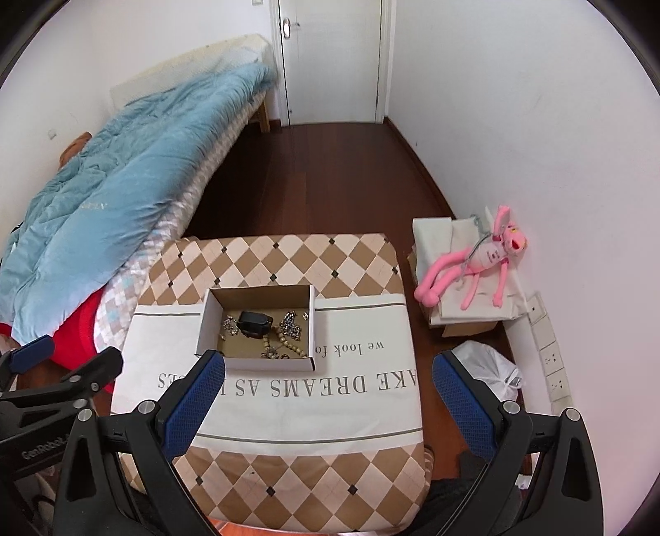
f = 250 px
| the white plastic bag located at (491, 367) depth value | 63.4 cm |
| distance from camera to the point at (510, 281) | 69.9 cm |
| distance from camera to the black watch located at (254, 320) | 38.1 cm |
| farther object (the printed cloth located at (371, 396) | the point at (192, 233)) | the point at (192, 233) |
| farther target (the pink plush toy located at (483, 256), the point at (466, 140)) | the point at (466, 140) |
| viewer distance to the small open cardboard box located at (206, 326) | 37.5 cm |
